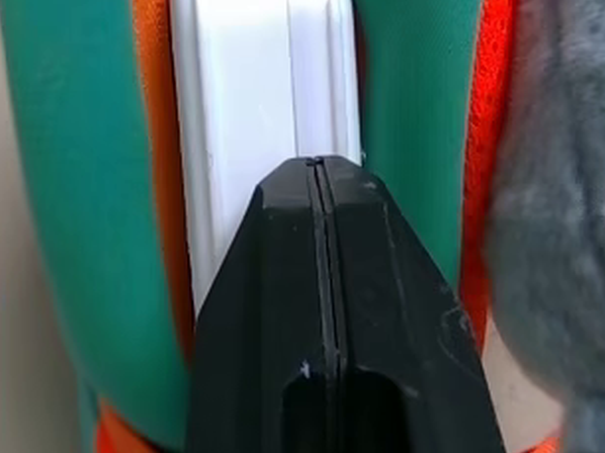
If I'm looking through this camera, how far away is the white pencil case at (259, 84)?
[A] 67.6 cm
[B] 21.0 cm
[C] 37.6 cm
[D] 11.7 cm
D
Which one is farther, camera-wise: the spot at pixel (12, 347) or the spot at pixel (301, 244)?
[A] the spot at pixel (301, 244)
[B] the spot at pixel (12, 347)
B
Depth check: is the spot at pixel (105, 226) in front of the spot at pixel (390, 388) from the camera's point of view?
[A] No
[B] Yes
A
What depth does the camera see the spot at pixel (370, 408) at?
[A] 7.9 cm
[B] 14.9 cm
A
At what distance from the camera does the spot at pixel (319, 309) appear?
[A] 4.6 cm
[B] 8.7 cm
B
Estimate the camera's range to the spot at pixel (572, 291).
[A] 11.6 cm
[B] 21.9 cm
A
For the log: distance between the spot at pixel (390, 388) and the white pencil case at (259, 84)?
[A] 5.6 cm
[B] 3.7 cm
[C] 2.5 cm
A
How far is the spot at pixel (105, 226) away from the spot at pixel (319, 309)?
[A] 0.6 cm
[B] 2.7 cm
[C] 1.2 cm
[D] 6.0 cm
D
